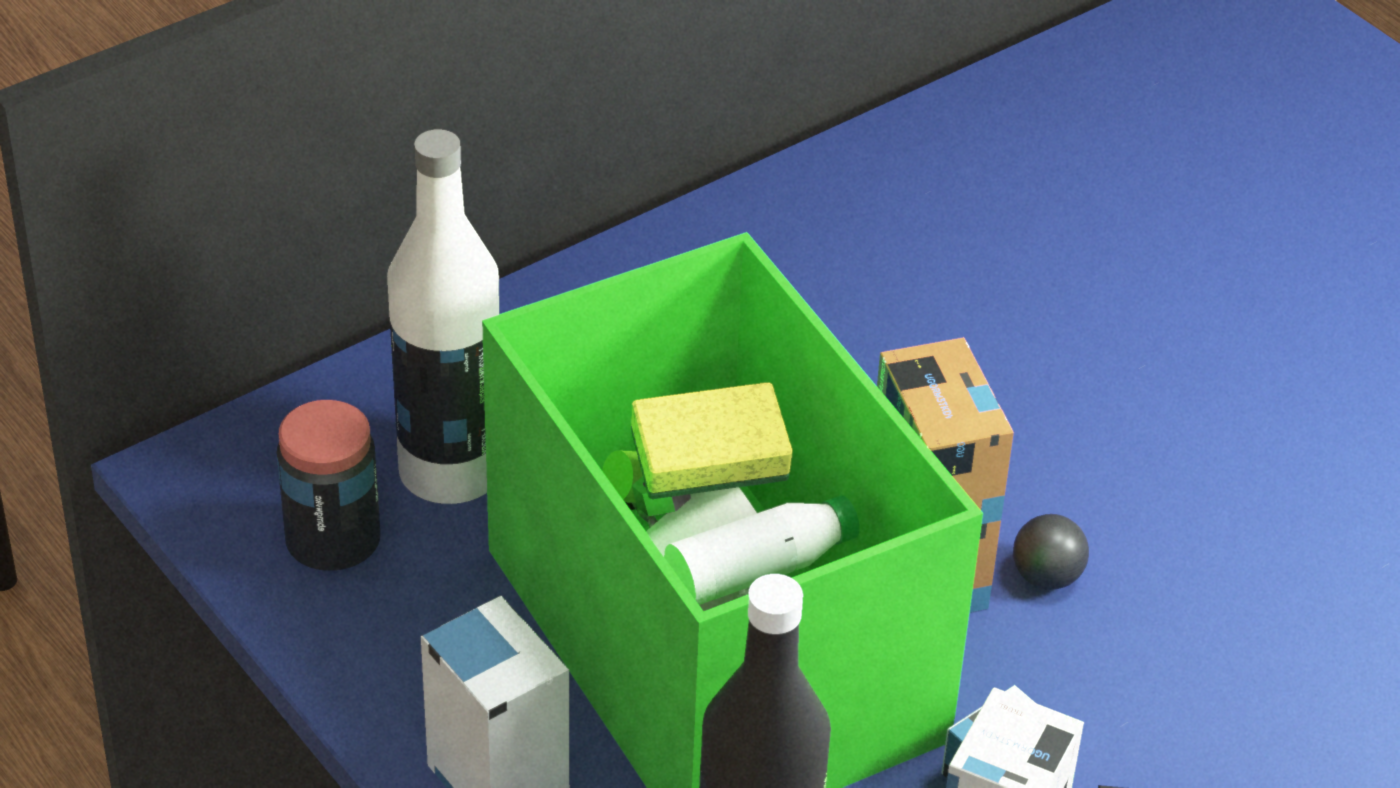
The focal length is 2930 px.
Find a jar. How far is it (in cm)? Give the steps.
Position in the image: (328, 485)
Edge pixels: (321, 400), (336, 569)
Span in the image = √((336 - 321)² + (569 - 400)²) = 170 px
Actual span ≈ 12.2 cm
Depth = focal length × actual span / span in the image = 2930 × 12.2 / 170 = 210.3 cm
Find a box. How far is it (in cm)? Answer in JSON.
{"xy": [495, 703], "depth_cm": 180.9}
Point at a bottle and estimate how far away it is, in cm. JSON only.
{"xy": [767, 704], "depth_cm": 168.5}
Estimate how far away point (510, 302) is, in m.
2.273
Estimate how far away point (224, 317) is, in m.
2.165
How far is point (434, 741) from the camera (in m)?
1.907
